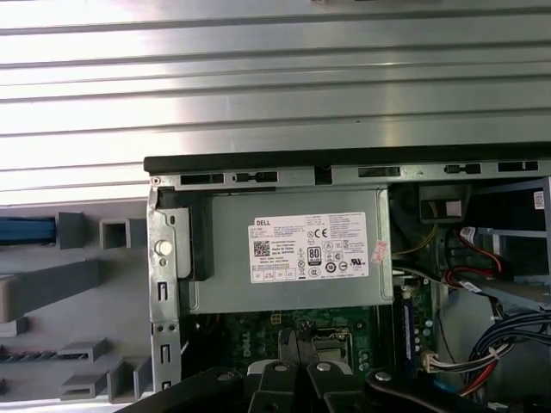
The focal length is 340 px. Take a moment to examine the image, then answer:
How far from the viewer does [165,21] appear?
0.382m

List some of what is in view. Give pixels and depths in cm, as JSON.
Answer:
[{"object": "green circuit board", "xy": [233, 331], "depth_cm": 35.8}, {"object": "power supply box", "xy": [292, 254], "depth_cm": 22.2}]

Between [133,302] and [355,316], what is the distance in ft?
0.788

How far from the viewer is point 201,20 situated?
0.383 metres

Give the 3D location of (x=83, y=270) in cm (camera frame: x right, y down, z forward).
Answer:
(-19.4, 6.1, 34.2)

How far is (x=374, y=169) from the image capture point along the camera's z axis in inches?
8.49

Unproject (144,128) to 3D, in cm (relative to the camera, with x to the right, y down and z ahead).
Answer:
(-14.7, -9.2, 38.0)

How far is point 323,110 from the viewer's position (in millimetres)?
385

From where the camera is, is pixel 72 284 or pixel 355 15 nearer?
pixel 72 284

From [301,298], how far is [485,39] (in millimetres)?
381

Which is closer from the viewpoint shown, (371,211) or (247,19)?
(371,211)

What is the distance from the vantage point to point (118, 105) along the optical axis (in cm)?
38.0

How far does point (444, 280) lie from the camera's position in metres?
0.345

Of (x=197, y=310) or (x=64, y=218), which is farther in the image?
(x=64, y=218)

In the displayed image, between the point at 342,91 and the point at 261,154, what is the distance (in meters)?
0.219

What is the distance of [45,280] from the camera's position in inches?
10.89

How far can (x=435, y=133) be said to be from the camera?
15.19 inches

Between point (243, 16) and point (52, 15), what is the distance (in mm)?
215
